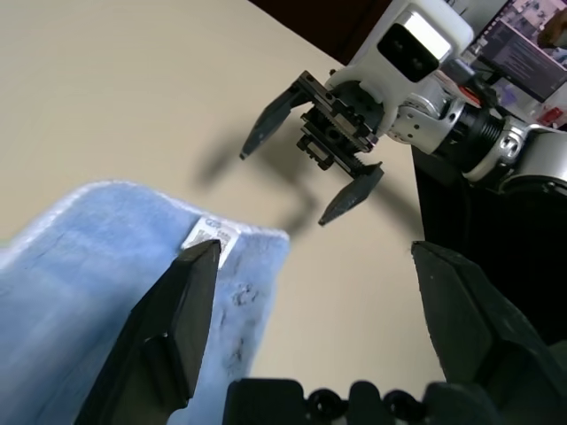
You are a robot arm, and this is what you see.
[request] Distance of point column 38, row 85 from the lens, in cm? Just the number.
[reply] 24.5
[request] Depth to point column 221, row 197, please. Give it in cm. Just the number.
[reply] 27.5
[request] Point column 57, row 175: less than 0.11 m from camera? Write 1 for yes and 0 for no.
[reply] 0
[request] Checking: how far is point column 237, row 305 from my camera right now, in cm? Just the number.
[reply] 21.3
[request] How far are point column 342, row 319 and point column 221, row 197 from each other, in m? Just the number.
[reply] 0.133
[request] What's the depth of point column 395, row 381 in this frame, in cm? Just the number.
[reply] 26.0
